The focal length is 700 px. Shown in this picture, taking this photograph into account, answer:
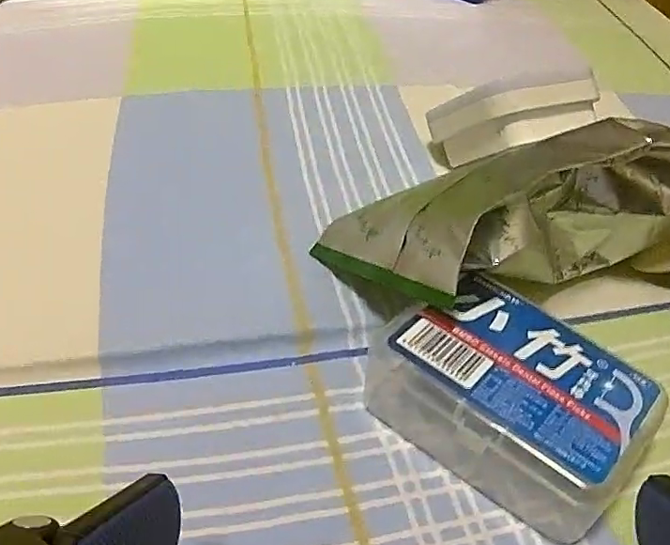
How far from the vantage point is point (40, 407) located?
205 mm

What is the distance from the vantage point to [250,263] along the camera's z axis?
0.855 ft

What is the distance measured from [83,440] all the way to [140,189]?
0.397 ft

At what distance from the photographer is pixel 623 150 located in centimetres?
23.5

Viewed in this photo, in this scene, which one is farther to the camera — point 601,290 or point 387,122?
point 387,122

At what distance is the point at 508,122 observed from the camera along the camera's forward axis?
0.895 feet

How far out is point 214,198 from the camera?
0.939 feet

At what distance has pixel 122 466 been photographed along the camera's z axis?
19.4cm

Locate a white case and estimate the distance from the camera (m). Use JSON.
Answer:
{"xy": [513, 114], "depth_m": 0.269}

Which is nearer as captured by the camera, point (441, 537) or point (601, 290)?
point (441, 537)

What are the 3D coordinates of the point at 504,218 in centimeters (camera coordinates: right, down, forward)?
(5.3, -1.7, 21.8)

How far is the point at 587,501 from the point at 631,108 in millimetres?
297

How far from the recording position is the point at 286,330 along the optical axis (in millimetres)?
240

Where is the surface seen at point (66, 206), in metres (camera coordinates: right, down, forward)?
(-0.111, -0.028, 0.274)

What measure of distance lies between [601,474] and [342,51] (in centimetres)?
29.8

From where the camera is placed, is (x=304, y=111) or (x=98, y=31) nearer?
(x=304, y=111)

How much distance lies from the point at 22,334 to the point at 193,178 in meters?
0.105

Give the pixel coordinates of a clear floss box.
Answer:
[518,424]

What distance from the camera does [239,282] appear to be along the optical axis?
0.832 feet
